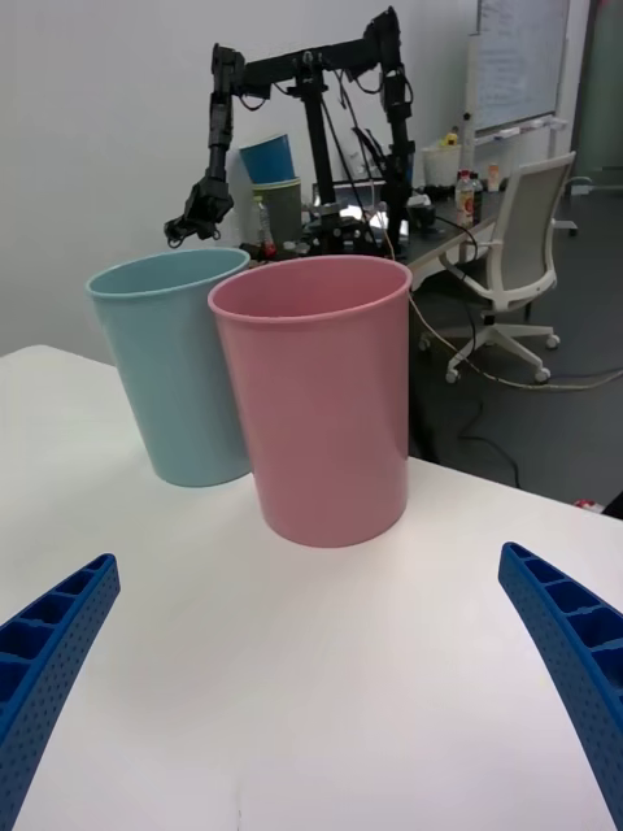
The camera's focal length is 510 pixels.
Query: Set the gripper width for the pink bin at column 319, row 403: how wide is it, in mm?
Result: 144 millimetres.
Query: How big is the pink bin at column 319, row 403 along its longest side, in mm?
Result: 265 millimetres.
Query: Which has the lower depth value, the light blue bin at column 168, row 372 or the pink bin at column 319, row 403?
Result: The pink bin.
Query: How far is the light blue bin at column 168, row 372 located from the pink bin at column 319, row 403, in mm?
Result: 180 millimetres.
